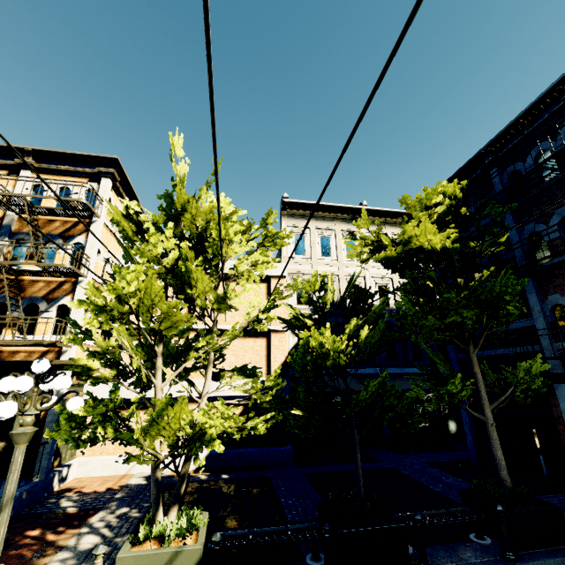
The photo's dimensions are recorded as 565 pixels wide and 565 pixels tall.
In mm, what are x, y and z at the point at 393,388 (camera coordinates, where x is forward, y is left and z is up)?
(5562, -2182, -2095)

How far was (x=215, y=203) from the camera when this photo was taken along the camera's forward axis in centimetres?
660

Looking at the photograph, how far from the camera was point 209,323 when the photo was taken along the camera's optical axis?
13453mm

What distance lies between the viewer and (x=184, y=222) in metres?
6.21

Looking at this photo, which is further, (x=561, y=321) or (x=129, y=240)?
(x=561, y=321)

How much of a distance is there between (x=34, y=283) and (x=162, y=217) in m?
6.95

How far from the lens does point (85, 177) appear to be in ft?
39.5

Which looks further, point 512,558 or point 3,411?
point 512,558

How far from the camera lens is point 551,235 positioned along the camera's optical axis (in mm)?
8977

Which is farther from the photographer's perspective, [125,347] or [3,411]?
[125,347]

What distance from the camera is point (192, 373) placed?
12469 millimetres

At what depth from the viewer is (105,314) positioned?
490 centimetres

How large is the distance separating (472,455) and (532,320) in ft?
19.7

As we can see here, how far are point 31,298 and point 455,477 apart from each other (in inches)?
640

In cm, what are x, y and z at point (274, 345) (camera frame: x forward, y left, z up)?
(1348, 40, -301)

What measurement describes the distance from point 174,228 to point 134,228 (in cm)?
113

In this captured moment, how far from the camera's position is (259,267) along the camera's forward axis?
5754 mm

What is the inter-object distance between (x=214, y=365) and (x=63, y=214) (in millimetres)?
9489

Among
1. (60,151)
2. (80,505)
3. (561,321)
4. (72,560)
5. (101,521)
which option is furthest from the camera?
(60,151)

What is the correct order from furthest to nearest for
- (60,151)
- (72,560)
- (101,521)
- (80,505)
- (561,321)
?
(60,151), (561,321), (80,505), (101,521), (72,560)

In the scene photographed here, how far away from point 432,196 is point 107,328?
7.24m

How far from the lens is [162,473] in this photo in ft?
34.7

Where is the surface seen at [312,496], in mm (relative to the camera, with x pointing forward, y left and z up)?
(8359, -901, -6335)
